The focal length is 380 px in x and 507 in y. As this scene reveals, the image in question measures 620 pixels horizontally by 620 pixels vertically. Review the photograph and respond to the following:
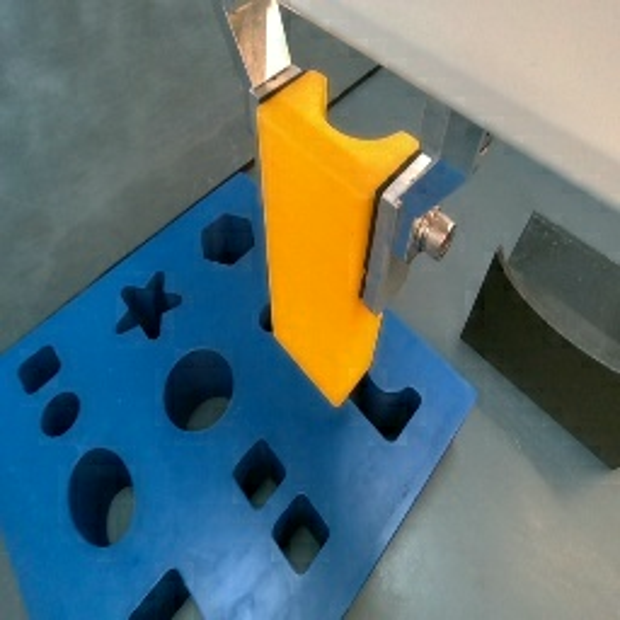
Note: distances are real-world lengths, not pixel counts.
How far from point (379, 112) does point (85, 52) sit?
12.17 inches

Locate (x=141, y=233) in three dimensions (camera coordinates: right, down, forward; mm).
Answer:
(-149, -55, 351)

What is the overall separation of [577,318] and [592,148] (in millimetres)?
300

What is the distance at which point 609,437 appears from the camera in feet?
0.811

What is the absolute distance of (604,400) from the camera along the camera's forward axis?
0.238 metres

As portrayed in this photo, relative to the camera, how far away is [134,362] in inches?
9.56

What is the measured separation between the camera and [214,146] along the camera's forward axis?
1.258 ft

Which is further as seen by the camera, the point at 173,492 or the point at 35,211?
the point at 35,211

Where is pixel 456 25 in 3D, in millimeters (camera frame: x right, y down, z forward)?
(27, -38, 66)

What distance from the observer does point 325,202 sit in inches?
4.68

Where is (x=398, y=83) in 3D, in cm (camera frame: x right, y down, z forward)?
(12.4, -22.2, 48.7)

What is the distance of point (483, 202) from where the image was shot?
38.4cm

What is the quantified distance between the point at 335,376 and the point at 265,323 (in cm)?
11.3

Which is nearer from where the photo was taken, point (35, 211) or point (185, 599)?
point (185, 599)

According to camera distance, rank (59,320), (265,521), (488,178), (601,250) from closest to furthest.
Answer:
1. (265,521)
2. (59,320)
3. (601,250)
4. (488,178)

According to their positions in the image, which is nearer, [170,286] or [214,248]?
[170,286]

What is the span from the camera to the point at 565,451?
0.863 feet

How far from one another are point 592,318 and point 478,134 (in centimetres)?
28.8

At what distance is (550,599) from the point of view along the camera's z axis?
0.222m

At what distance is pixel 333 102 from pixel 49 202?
1.043 feet

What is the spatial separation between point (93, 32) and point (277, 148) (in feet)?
0.976

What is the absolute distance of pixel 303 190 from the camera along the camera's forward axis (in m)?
0.124

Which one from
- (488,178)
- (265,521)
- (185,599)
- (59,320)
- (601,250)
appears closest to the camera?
(265,521)
